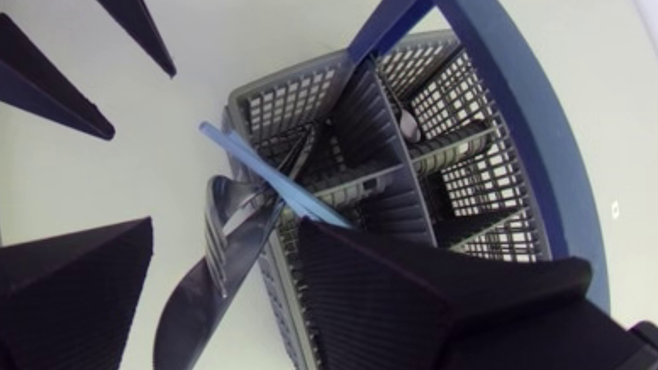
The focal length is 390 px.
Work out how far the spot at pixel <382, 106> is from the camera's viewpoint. 19.5 centimetres
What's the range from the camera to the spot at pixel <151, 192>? 27.5 centimetres
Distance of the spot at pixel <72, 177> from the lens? 26.2 centimetres
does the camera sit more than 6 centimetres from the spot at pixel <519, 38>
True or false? true
